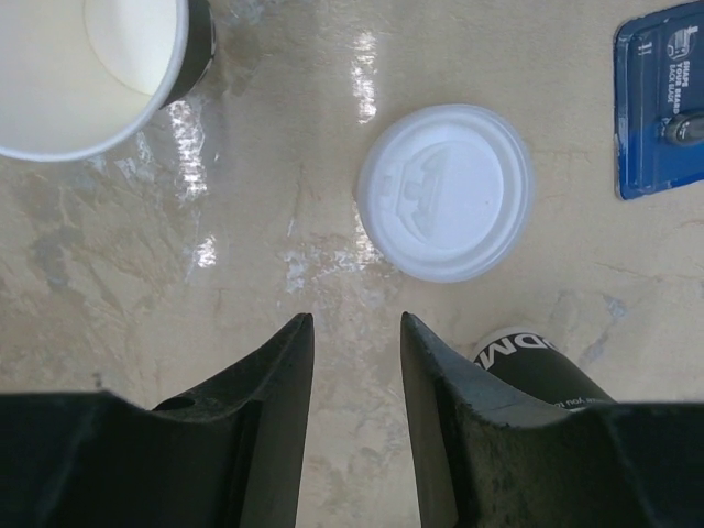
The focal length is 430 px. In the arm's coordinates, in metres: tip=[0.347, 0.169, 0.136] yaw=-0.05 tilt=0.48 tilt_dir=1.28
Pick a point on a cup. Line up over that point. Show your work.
Cup: pixel (89, 66)
Spot straight below the gripper: (333, 217)
Error right in the picture: about -0.122 m
Error up in the picture: about 0.084 m
Picture right, in the arm's axes = (cos(yaw), sin(yaw)) = (cos(-0.05), sin(-0.05)) = (0.999, -0.050)
Picture up, in the arm's axes = (-sin(yaw), cos(yaw)) = (0.050, 0.999)
Move = error right * picture right + error up * picture up = -0.122 * (0.999, -0.050) + 0.084 * (0.050, 0.999) = (-0.118, 0.090) m
New position = tip + move = (0.347, 0.169) + (-0.118, 0.090) = (0.229, 0.259) m
Distance to move = sqrt((-0.118)^2 + 0.090^2) = 0.148 m
Lined up to begin with (within 0.02 m)? 0.148 >= 0.02, so no
